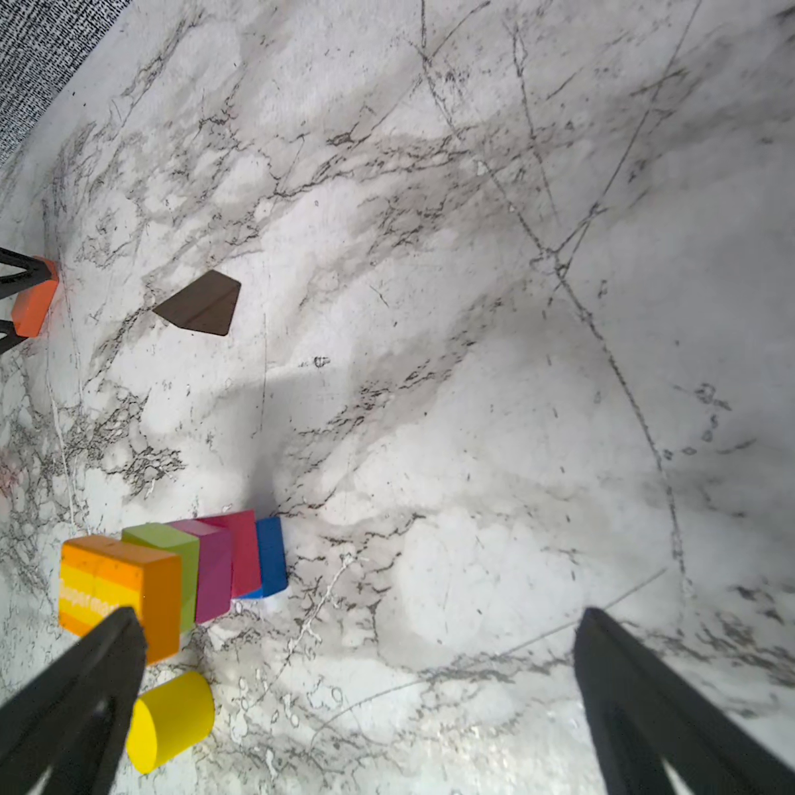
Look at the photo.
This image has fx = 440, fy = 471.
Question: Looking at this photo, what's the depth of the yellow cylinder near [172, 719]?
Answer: 20.7 centimeters

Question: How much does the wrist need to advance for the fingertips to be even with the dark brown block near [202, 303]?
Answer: 15.5 centimeters

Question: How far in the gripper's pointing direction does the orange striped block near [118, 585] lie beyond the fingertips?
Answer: 3.6 centimeters

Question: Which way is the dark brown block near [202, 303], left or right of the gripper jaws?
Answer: Left

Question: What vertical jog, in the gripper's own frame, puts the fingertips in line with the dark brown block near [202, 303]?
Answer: 2.0 centimeters up

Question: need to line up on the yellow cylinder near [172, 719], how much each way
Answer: 8.6 centimeters to the left, 13.7 centimeters down

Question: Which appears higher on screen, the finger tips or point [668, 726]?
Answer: The finger tips

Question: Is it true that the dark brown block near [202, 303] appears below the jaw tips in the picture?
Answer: No

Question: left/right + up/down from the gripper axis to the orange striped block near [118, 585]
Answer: 7.4 centimeters to the left, 2.8 centimeters down

